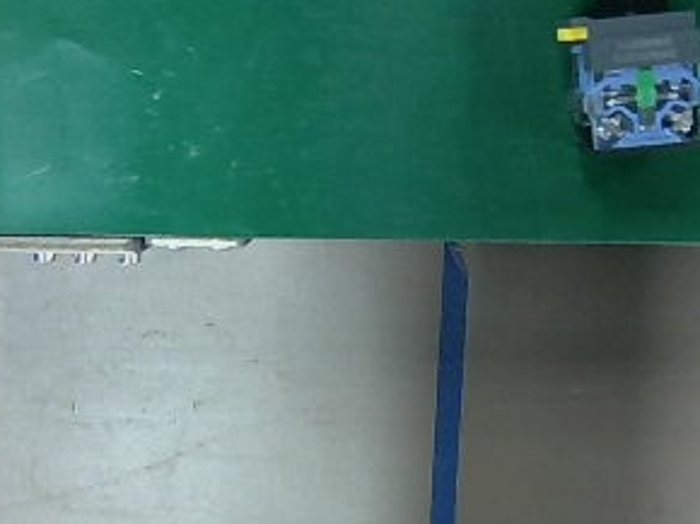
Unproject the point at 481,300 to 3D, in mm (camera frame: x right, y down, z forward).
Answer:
(52, 15, 441)

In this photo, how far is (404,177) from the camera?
366 millimetres

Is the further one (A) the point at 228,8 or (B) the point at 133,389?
(B) the point at 133,389

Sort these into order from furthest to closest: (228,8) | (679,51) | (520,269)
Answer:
(520,269) → (228,8) → (679,51)

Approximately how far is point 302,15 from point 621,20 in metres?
0.099

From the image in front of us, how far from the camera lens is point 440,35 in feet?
1.183

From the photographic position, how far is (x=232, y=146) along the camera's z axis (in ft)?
1.200

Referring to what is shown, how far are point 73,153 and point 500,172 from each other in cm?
13.9

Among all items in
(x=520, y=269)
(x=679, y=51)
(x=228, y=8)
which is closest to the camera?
(x=679, y=51)

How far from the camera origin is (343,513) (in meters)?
0.455

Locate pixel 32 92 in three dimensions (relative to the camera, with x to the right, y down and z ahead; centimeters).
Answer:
(-10.3, -5.5, 36.5)

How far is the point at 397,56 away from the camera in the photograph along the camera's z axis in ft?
1.187

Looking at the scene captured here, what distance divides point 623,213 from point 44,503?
260 mm

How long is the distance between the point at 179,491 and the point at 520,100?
213 mm

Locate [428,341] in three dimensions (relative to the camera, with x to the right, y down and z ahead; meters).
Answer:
(0.031, 0.032, 0.444)

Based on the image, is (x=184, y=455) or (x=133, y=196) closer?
(x=133, y=196)

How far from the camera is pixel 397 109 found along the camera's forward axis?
0.364 metres

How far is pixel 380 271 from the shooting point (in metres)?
0.440

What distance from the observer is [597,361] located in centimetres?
44.4

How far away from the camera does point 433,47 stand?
36.1cm

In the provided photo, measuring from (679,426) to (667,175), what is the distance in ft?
0.422

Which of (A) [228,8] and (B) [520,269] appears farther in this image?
(B) [520,269]

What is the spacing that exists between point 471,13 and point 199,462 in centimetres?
21.1
